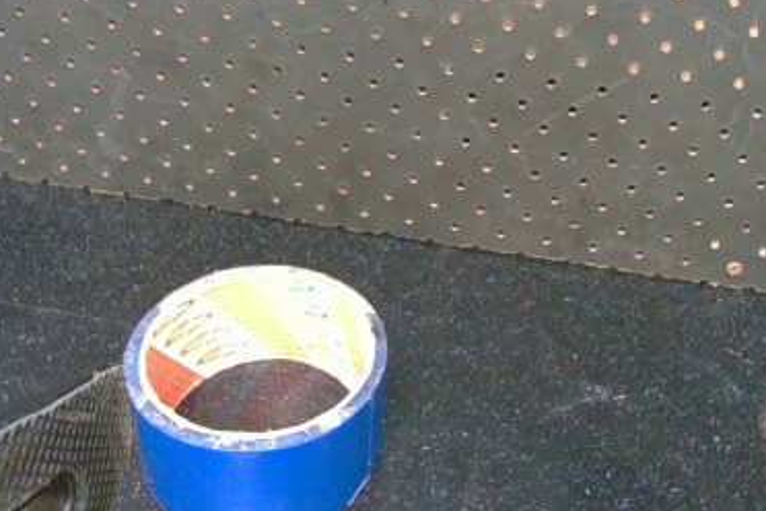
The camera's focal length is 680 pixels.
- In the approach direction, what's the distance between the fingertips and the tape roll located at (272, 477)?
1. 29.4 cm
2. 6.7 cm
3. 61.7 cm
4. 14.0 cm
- 2
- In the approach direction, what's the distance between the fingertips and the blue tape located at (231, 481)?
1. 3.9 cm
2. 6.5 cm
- 2
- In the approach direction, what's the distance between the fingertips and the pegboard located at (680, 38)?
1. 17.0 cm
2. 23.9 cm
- 2
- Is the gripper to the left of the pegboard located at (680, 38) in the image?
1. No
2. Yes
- 2
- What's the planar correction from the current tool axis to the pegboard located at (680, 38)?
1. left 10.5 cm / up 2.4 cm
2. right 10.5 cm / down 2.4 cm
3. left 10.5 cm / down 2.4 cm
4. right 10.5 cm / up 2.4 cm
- 2
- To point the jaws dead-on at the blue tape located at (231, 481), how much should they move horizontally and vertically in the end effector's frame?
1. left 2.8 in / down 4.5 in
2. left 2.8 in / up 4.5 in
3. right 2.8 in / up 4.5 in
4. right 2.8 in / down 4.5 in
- 1
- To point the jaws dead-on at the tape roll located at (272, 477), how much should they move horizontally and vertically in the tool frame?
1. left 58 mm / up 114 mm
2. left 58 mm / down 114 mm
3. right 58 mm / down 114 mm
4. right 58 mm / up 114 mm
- 2
